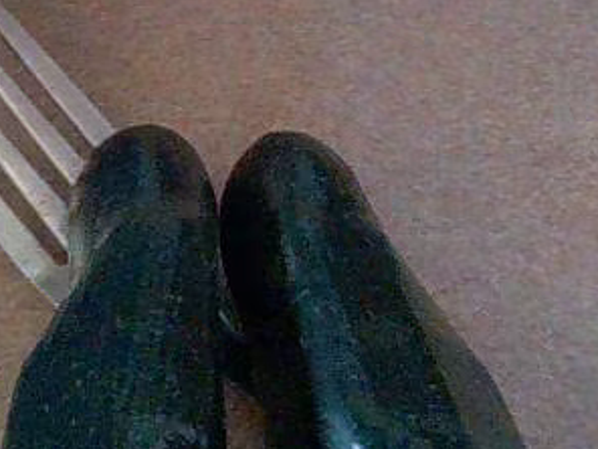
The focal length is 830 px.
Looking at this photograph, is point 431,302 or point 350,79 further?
point 350,79

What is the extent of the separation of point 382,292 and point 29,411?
3.1 cm

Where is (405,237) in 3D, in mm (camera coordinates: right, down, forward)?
(14, 1, 113)

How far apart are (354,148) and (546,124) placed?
0.091 feet

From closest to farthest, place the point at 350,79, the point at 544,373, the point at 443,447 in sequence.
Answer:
1. the point at 443,447
2. the point at 544,373
3. the point at 350,79

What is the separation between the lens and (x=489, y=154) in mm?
120

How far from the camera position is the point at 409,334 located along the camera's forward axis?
0.069 meters

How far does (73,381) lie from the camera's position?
0.061 m

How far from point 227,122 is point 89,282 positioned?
0.182 ft

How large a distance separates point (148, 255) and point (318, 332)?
16mm

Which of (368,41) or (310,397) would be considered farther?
(368,41)

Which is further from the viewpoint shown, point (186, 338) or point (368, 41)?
point (368, 41)

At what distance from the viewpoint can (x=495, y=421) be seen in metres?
0.067

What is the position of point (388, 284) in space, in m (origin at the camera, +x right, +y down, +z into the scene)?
(0.008, 0.005, 0.074)

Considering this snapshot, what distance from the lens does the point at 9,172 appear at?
0.116 m

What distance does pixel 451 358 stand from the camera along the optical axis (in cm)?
7.0

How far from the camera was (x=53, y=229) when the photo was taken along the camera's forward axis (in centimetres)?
11.2

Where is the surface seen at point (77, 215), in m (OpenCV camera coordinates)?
(-0.027, -0.001, 0.097)

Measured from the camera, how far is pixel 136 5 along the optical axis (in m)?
0.133

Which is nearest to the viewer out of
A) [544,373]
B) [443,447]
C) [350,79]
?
[443,447]

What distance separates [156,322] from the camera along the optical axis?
0.212ft

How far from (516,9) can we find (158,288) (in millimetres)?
90
